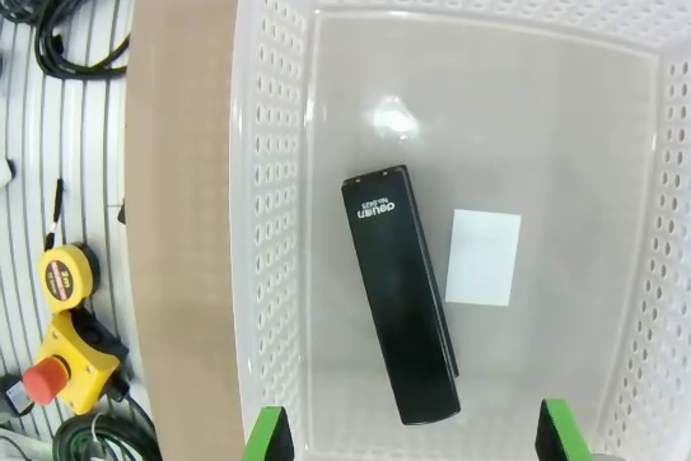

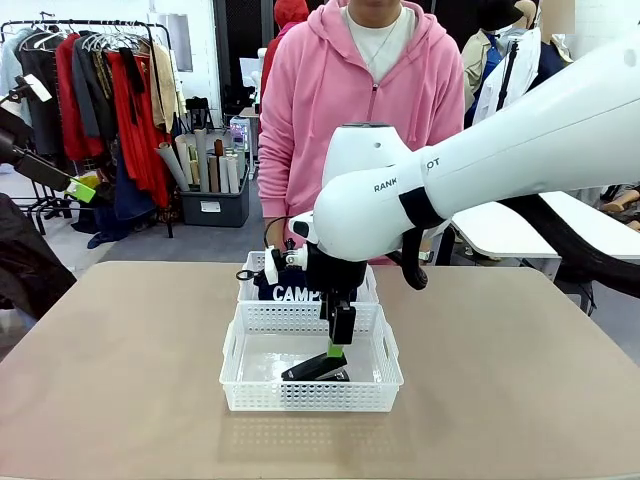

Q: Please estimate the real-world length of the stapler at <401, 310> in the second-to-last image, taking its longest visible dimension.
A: 11.6 cm
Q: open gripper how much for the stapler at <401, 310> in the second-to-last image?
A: 3.0 cm
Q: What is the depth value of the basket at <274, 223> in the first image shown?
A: 19.8 cm
